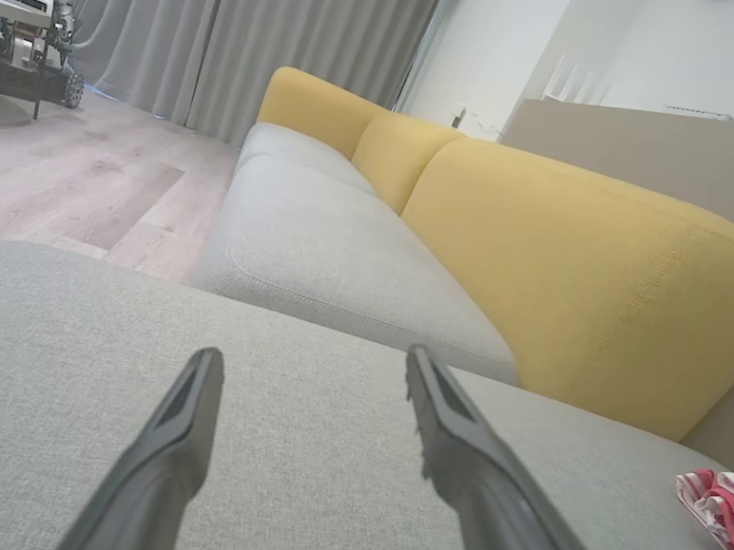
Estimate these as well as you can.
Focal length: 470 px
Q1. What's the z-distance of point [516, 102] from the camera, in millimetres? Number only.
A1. 2008

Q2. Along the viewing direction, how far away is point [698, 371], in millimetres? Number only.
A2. 803

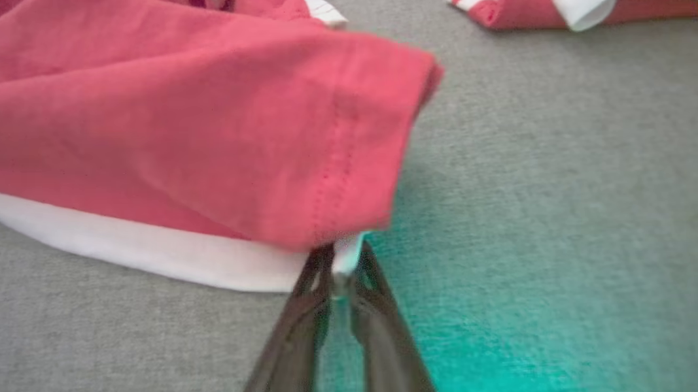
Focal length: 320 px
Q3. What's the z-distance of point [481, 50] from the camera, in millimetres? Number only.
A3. 134

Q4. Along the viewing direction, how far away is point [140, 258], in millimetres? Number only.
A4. 103

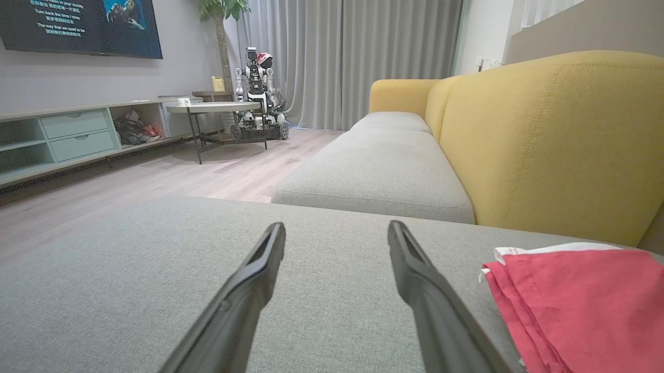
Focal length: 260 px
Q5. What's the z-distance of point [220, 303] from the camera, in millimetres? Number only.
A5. 70

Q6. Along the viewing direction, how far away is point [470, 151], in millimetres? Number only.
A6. 810

